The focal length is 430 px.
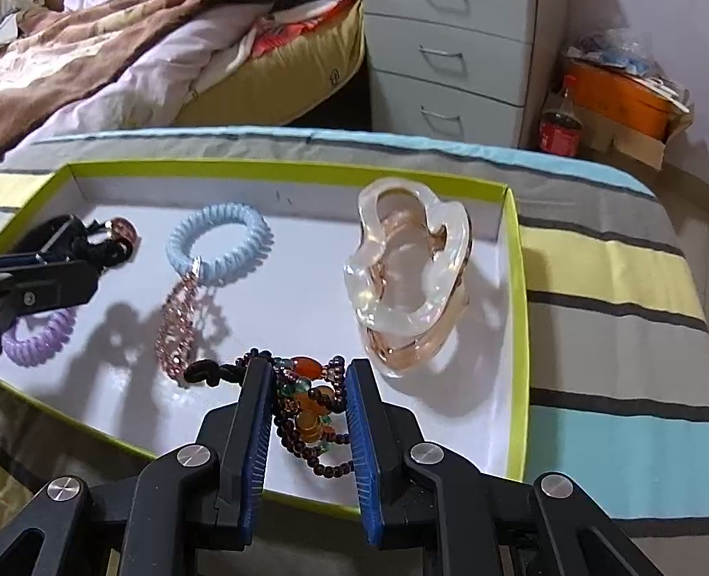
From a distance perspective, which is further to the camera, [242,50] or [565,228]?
[242,50]

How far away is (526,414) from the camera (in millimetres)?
121

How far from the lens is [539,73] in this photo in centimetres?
78.9

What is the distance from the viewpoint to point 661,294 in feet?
0.61

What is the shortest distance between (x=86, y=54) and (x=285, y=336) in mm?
1034

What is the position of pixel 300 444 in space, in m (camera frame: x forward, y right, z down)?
(0.119, -0.015, 0.046)

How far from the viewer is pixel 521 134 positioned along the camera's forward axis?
84.6 centimetres

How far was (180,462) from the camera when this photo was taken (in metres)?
0.07

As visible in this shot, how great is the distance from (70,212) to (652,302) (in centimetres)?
36.0

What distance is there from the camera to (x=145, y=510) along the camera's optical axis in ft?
0.19

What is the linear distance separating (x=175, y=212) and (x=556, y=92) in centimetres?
98.0

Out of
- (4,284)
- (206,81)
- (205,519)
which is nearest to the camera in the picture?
(205,519)

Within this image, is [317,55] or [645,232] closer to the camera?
[645,232]

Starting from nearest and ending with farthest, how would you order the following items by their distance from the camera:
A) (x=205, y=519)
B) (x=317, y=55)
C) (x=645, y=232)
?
1. (x=205, y=519)
2. (x=645, y=232)
3. (x=317, y=55)

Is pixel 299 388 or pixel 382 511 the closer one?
pixel 382 511

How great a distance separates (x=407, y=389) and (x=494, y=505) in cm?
9.3

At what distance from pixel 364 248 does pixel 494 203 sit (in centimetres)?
7.7

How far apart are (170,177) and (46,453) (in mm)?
168

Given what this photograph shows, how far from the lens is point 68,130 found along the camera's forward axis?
47.5 centimetres

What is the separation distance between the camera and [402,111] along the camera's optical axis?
3.174ft

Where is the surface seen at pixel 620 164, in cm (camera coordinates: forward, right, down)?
(88.4, 67.1, -29.0)

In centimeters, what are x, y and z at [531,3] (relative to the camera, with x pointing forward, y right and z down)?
(61.6, 34.6, -51.2)

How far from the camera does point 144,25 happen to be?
74.6 centimetres
